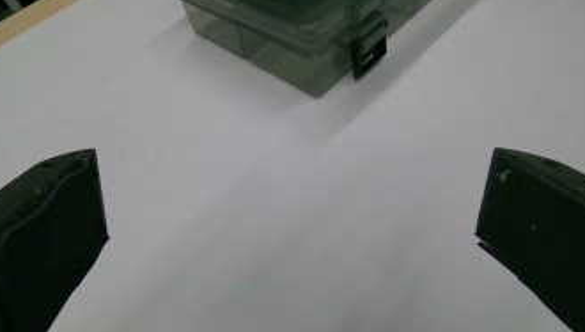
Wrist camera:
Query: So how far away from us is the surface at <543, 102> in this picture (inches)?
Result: 8.1 inches
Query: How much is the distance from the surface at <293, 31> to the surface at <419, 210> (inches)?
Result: 4.2 inches
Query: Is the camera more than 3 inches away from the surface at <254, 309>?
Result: yes
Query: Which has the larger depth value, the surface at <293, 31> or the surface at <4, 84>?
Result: the surface at <4, 84>
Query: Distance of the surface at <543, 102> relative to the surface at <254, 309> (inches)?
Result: 7.0 inches
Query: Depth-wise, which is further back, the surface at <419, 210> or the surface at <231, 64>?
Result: the surface at <231, 64>
